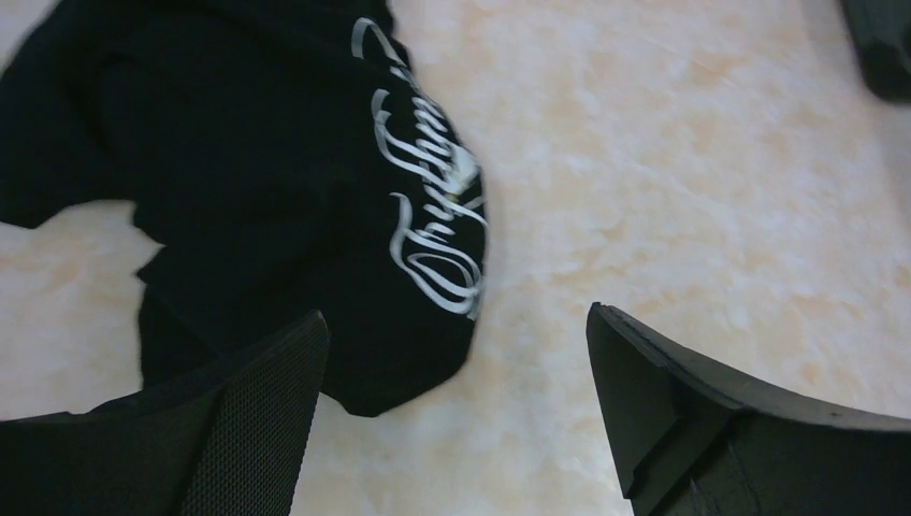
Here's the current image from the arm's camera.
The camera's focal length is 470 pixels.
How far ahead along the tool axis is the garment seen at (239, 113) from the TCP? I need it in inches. The garment seen at (239, 113): 6 in.
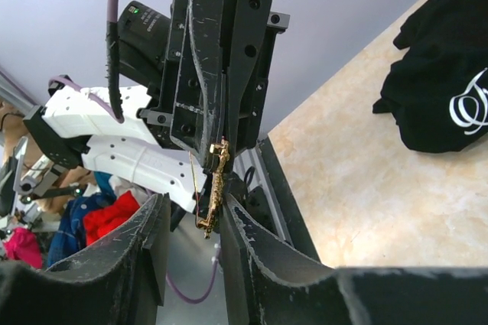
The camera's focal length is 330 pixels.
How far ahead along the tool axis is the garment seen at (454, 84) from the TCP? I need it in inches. The garment seen at (454, 84): 9 in.
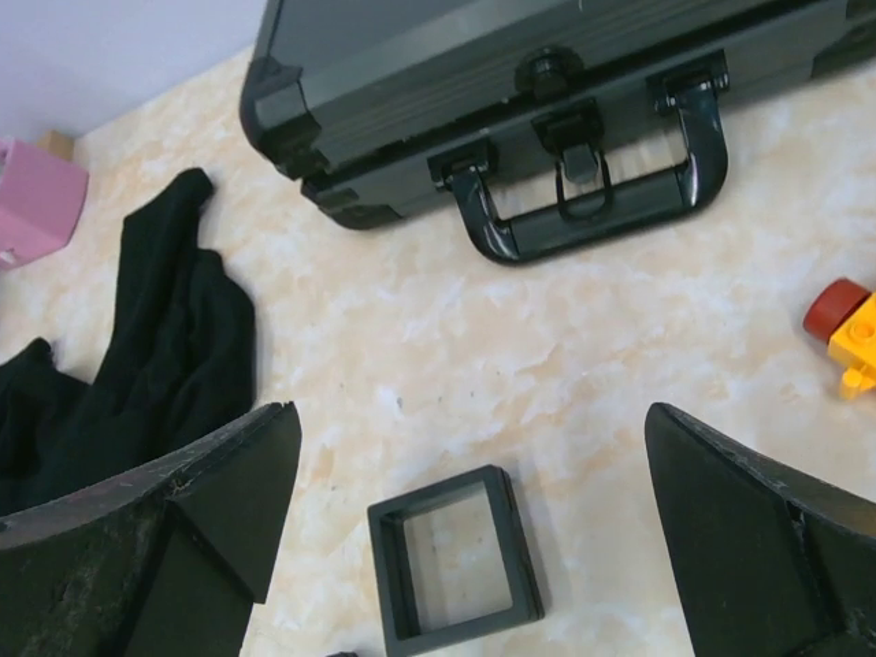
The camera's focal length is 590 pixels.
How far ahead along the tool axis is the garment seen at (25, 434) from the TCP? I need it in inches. The garment seen at (25, 434): 6 in.
